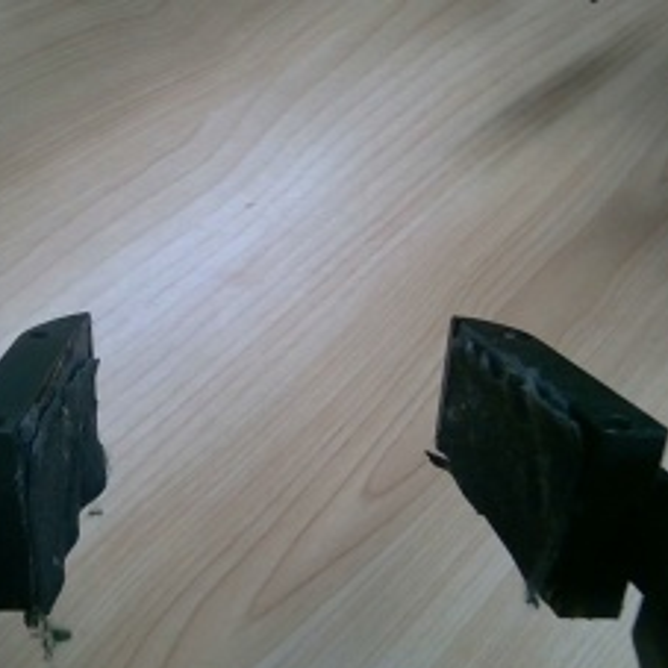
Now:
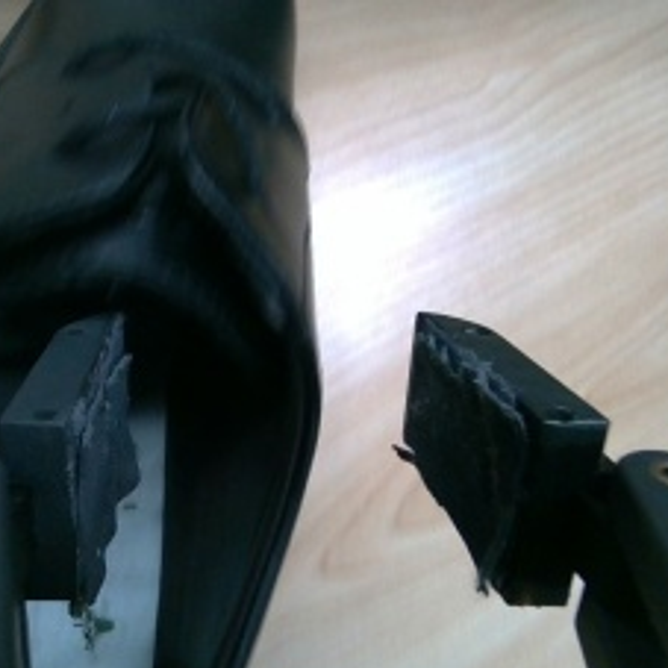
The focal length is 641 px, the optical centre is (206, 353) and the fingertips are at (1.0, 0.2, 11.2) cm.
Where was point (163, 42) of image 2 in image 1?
out of view
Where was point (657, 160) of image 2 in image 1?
[420, 164]
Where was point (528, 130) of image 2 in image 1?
[260, 168]
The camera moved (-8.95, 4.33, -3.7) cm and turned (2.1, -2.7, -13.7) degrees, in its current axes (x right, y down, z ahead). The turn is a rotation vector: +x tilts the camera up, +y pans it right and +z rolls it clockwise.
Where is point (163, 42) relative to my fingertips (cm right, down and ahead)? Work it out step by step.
In image 1: out of view, so can't triangulate
Estimated depth ≈ 12.7 cm
Right of the camera = (x - centre x) · depth / focal length = (163 - 206) · 12.7 / 641 = -0.9 cm
Down from the camera = (y - centre y) · depth / focal length = (42 - 353) · 12.7 / 641 = -6.2 cm
Offset = (right, down, depth) - fingertips = (-0.9, -6.2, 12.7) - (1.0, 0.2, 11.2) = (-1.9, -6.4, 1.5) cm
Between the fingers? no
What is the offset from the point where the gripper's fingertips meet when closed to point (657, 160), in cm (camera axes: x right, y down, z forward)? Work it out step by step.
In image 1: (420, 164)
Lens distortion: small
With the camera's turn undone = (420, 164) rotated by (-2.1, 2.7, 13.7) degrees = (488, 246)
Parallax in x = 488 - 657 = -169 px
Pixels from centre = 488 - 206 = 282 px
Depth = (focal length · move right - pixels from centre · move ahead) / parallax = (641 · (-8.95) - 282 · (-3.7)) / (-169) = (-5736.95 - (-1043.4)) / (-169) = -4693.55 / (-169) = 27.8 cm
Right of the camera ≈ 19.8 cm
Down from the camera ≈ -8.5 cm
Offset = (right, down, depth) - fingertips = (19.8, -8.5, 27.8) - (1.0, 0.2, 11.2) = (18.8, -8.7, 16.6) cm
Between the fingers? no
